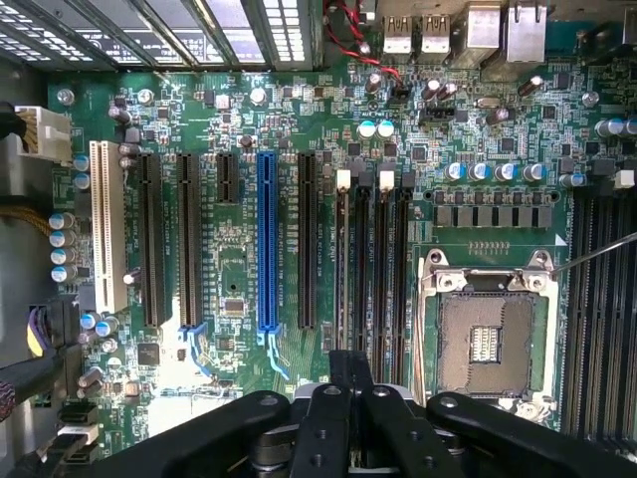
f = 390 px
* **dist the empty processor socket located at (487, 339) to pixel (140, 113):** 0.218 m.
* **sensor-to-empty processor socket located at (487, 339) distance:** 0.208 m.
* **distance from camera to pixel (112, 127):** 0.203 m.
* **depth at pixel (93, 70):** 0.198 m.
